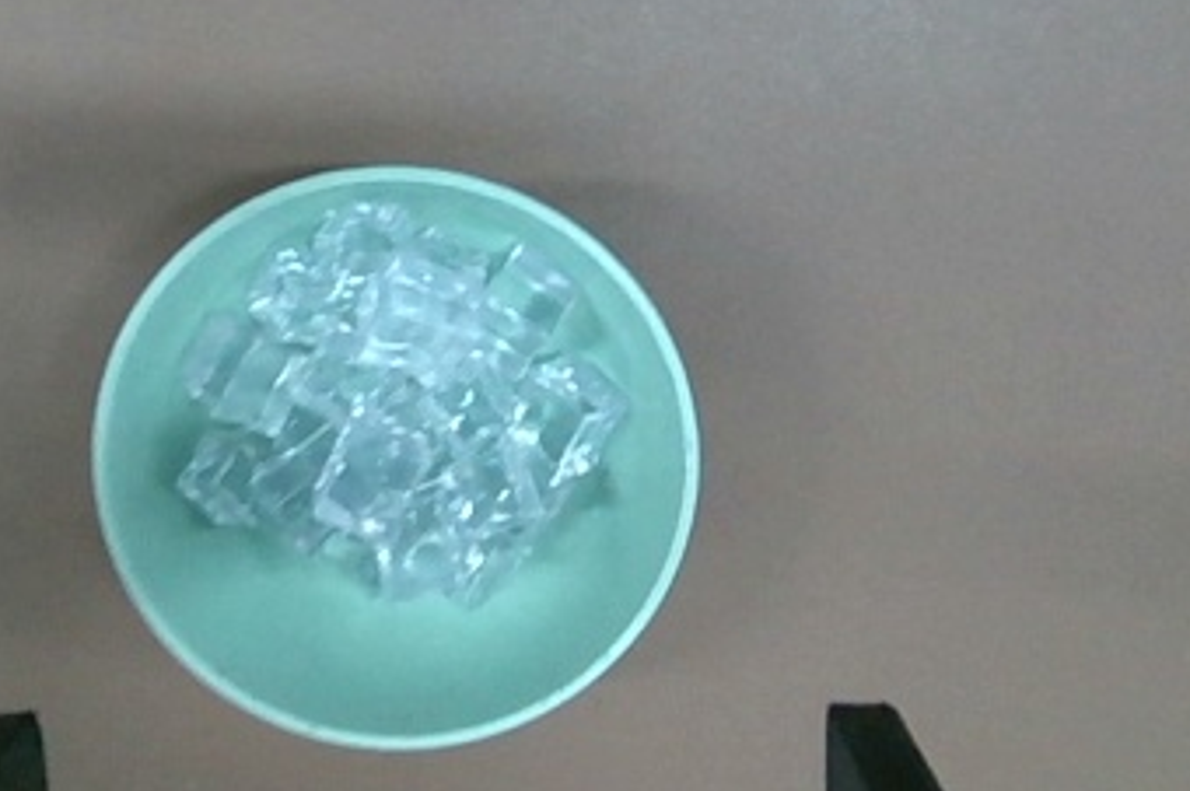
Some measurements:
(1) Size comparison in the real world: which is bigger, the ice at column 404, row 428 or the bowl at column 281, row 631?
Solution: The bowl
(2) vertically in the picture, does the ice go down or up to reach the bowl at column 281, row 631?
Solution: Down
